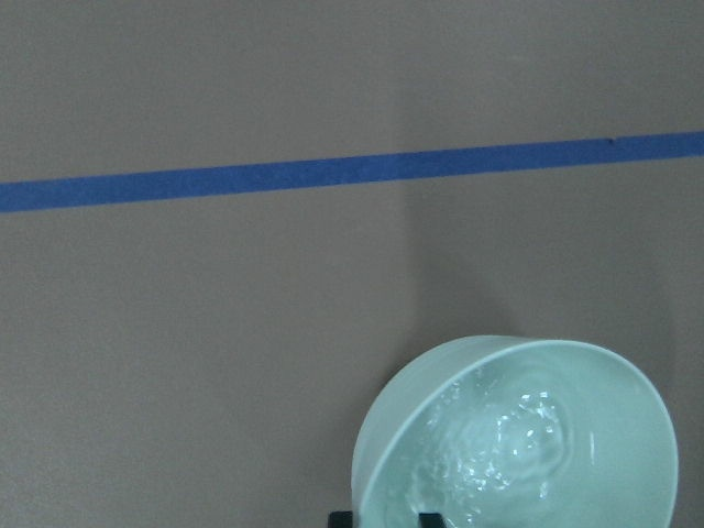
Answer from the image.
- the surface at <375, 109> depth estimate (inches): 7.3
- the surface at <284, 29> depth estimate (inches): 7.0
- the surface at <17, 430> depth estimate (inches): 7.3
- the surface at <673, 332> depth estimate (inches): 8.6
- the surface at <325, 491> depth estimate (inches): 8.1
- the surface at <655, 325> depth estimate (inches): 8.5
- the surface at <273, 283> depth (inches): 7.5
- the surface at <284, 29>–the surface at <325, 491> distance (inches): 6.9
